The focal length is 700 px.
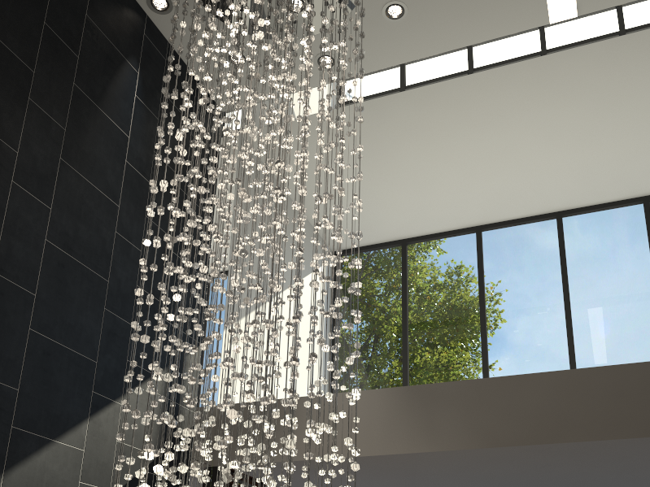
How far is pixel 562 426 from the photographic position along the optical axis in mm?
4405

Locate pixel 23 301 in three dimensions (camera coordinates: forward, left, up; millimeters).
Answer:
(3872, 1644, -319)

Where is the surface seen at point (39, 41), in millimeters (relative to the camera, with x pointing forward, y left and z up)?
(4499, 1683, 1157)

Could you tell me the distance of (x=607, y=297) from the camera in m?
7.09

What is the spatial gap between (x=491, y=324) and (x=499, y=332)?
126 millimetres

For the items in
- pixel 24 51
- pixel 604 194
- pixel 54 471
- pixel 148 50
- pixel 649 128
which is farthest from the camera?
pixel 604 194

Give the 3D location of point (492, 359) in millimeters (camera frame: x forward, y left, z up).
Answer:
(7227, -1757, -1206)

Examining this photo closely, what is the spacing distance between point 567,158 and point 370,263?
250 cm

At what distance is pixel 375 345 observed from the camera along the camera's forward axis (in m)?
7.84

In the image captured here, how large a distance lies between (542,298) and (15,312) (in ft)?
17.4

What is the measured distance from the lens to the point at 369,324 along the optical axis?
7992 mm

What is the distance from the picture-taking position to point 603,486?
554cm

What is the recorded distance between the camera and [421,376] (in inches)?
293

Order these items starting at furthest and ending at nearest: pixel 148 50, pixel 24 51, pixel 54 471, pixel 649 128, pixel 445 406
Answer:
pixel 649 128
pixel 148 50
pixel 445 406
pixel 24 51
pixel 54 471

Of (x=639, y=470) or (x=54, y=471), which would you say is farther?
(x=639, y=470)

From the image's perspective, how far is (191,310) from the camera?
3482 millimetres

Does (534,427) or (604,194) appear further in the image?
(604,194)

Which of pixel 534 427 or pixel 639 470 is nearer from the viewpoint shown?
pixel 534 427

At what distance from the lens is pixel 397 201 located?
303 inches

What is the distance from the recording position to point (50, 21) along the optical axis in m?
4.64

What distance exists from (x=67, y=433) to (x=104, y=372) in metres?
0.51

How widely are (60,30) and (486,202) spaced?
4536 mm

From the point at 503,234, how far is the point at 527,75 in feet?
7.32
